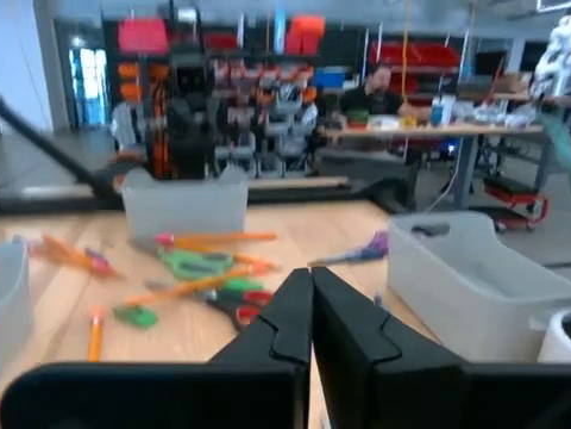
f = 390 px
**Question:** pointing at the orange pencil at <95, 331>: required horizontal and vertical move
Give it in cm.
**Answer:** 18.1 cm to the left and 18.0 cm down to line up with the orange pencil at <95, 331>.

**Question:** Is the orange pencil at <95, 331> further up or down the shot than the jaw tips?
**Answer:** In the shot, the orange pencil at <95, 331> appears further down.

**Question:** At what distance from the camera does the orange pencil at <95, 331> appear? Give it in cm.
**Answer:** It's roughly 37.0 cm from the lens.

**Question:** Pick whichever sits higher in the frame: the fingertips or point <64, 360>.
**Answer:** The fingertips are higher in the frame.

